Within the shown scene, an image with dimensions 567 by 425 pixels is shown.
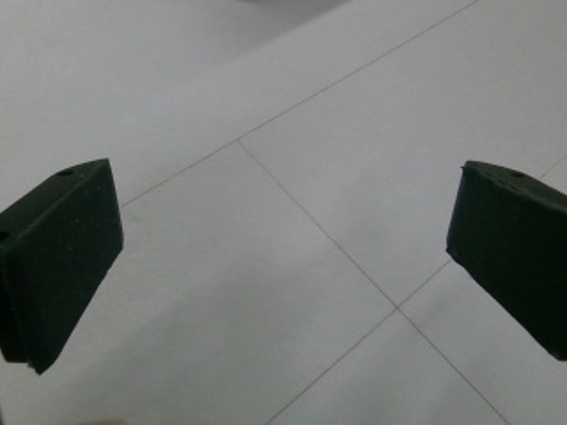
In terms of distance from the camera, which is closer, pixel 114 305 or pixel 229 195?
pixel 114 305

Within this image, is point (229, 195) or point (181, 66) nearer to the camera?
point (229, 195)

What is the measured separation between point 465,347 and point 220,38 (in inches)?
7.07

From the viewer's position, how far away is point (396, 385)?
12.1 centimetres

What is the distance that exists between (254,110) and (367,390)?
4.82 inches

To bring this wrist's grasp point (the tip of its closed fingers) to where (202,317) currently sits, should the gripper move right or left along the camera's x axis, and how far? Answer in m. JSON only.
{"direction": "left", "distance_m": 0.025}

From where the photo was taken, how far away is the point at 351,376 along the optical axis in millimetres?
122

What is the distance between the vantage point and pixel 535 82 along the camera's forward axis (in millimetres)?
197

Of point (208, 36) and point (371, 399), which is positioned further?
point (208, 36)

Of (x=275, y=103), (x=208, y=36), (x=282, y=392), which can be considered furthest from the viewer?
(x=208, y=36)

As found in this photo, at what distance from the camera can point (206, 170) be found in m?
0.16

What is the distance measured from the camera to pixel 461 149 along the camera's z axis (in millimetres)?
172

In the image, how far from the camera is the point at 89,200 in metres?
0.08

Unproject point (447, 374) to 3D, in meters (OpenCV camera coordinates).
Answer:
(0.051, 0.051, 0.124)

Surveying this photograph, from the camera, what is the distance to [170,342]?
122mm

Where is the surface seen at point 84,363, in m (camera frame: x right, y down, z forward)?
(-0.063, 0.048, 0.117)

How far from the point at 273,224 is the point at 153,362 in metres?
0.06

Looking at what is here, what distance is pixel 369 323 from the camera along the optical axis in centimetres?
13.0

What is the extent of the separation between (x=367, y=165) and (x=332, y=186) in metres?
0.02

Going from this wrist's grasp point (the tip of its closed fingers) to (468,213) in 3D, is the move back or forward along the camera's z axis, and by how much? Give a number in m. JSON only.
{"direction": "back", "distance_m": 0.018}

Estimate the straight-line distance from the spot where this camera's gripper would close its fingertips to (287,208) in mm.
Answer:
43

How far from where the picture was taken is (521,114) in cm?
18.5

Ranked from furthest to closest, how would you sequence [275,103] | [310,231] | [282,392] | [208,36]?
[208,36], [275,103], [310,231], [282,392]

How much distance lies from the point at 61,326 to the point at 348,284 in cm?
9.3

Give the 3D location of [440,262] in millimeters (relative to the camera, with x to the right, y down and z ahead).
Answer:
(57, 18, 144)

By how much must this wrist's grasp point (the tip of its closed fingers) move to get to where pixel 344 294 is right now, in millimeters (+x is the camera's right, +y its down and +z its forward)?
(23, 33, 27)

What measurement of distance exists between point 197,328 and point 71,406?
0.141ft
